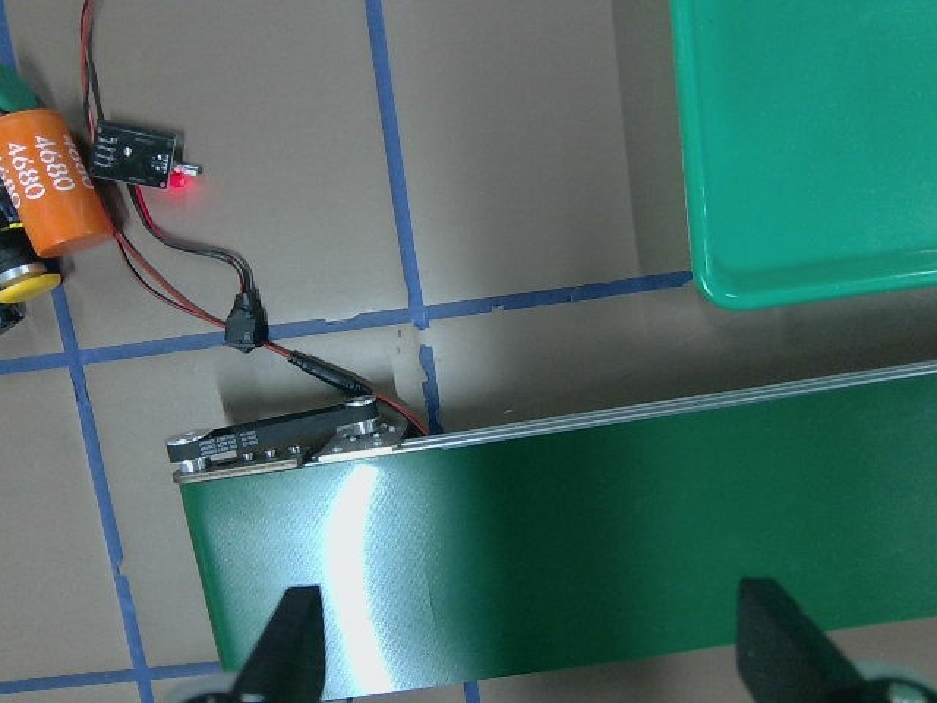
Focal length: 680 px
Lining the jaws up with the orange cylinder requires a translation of 27.3cm left and 13.9cm up.
